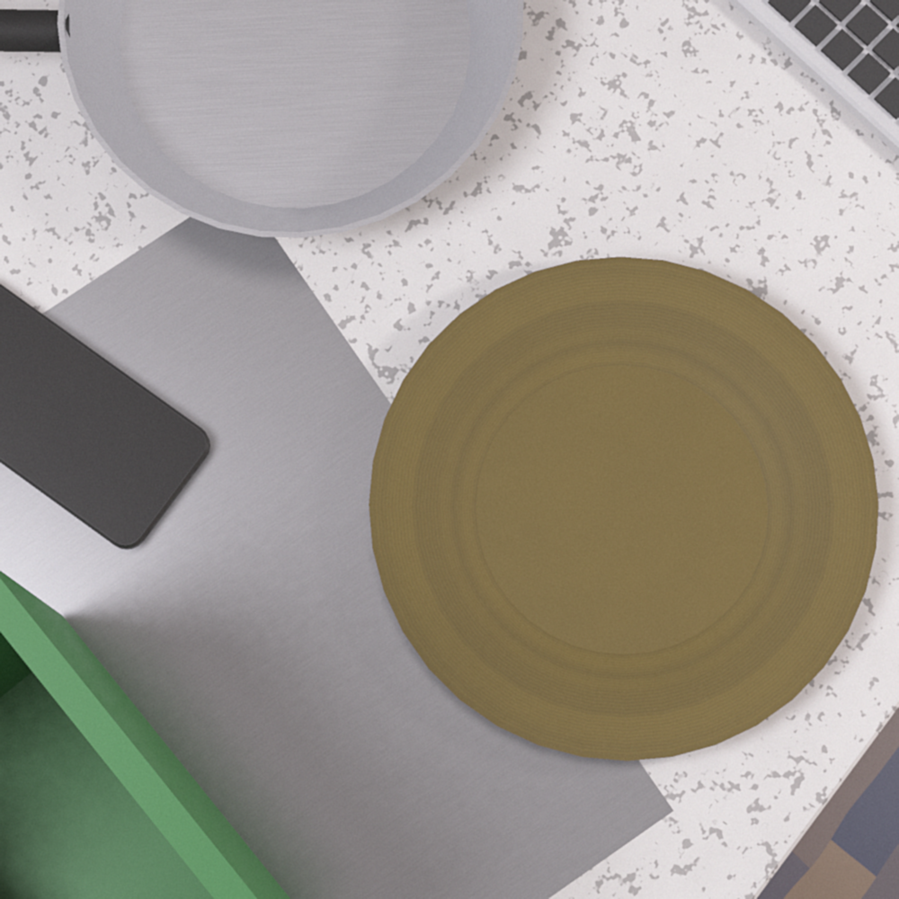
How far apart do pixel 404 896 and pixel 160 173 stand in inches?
15.35

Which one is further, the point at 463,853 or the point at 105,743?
the point at 463,853

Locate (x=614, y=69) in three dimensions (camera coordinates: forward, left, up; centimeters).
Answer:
(133.9, -8.8, 20.2)

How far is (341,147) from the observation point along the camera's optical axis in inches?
52.25

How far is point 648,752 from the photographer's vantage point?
4.129 ft

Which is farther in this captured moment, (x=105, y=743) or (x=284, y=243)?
(x=284, y=243)

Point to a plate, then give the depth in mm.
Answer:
(623, 508), 1294 mm

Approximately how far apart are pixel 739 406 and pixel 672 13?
0.217m

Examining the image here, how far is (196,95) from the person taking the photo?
4.370 feet

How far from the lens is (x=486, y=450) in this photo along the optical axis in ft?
4.261

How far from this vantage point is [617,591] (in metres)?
1.286

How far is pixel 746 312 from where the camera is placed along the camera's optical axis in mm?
1299

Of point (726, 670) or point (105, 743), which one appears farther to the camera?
point (726, 670)

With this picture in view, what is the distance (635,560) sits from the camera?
1.289 m

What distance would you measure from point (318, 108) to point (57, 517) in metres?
0.255

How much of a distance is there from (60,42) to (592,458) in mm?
347

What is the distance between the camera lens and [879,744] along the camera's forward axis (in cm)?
213.9

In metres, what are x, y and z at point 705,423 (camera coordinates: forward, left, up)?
(1.302, -0.132, 0.013)
